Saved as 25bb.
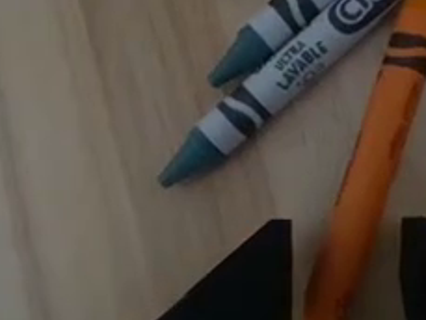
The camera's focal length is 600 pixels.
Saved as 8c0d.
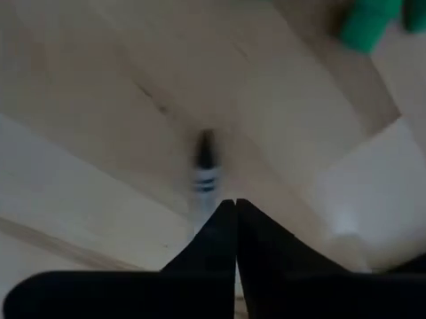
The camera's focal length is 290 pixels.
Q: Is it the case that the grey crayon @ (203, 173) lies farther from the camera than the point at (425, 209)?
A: No
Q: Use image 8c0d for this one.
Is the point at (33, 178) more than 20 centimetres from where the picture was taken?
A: No
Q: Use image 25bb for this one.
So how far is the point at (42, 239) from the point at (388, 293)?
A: About 7 centimetres.
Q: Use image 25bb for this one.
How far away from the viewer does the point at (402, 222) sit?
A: Estimated at 10 centimetres.
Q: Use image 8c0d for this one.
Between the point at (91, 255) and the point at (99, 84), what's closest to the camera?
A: the point at (99, 84)
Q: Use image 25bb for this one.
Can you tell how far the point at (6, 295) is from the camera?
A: Close to 12 centimetres.
